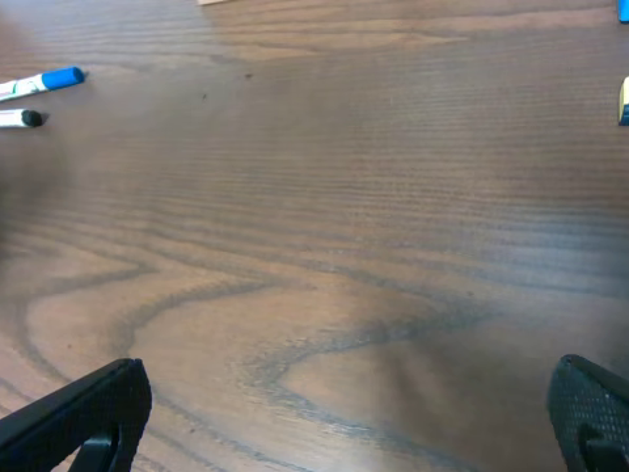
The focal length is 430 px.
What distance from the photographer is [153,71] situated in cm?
38.0

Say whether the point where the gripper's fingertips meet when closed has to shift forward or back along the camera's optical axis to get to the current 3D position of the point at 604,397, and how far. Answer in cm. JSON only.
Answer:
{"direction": "back", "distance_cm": 2.3}

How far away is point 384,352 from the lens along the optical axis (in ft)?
0.62

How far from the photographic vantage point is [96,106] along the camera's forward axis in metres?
0.38

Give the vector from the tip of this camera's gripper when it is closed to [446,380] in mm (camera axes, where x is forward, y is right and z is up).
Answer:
(79, 48, -26)

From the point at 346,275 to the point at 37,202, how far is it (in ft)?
0.88

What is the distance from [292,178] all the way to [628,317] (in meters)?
0.18

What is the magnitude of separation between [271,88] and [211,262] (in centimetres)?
13.8

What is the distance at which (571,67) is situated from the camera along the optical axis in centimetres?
22.6

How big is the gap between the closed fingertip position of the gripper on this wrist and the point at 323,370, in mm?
104

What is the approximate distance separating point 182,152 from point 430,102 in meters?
0.17

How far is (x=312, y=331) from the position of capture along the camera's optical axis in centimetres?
20.7

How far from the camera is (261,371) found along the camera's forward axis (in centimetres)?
20.6

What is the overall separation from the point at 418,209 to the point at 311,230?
0.195 ft

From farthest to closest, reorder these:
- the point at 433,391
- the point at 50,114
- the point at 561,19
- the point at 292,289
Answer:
1. the point at 50,114
2. the point at 561,19
3. the point at 292,289
4. the point at 433,391

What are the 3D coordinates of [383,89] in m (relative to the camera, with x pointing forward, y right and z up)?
(0.269, 0.044, 0.094)

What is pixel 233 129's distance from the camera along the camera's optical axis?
302 millimetres

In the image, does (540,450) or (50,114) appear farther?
(50,114)

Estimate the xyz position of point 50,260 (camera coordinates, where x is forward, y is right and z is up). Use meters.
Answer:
(0.302, -0.180, -0.017)

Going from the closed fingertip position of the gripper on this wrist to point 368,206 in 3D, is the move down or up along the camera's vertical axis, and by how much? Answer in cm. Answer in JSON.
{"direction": "up", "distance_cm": 5.0}

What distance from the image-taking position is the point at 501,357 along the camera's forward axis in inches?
6.69

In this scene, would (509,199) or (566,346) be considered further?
(509,199)

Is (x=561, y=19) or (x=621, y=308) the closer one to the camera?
(x=621, y=308)

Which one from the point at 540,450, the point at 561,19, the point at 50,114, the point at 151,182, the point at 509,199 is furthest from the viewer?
the point at 50,114

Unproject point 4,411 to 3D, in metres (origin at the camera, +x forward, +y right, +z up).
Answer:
(0.251, -0.174, -0.099)

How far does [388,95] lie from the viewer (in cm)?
26.6

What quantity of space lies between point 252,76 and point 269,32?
0.170ft
